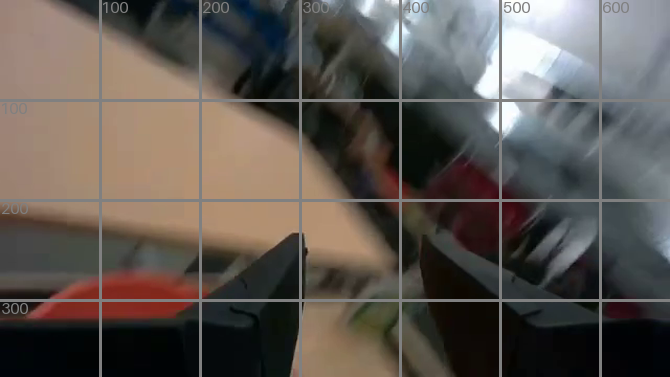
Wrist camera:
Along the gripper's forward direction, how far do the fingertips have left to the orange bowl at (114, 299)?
6.4 inches

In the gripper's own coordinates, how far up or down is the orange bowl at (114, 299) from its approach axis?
down 5.7 inches

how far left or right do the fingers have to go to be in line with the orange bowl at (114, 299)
left 8.6 inches

